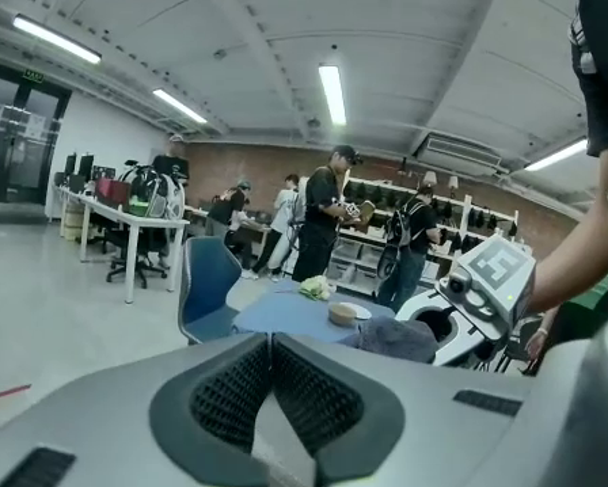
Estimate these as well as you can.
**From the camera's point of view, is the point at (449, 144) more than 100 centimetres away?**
yes

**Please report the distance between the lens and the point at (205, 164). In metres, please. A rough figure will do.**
About 4.52 metres from the camera.

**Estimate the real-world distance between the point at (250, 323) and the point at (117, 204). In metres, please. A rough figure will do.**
I'd say 1.69 metres.

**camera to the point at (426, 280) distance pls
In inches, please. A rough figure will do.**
126 inches from the camera.

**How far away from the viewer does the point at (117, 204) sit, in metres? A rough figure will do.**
Somewhere near 1.30 metres.

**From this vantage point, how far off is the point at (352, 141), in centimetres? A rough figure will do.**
The depth is 391 centimetres.

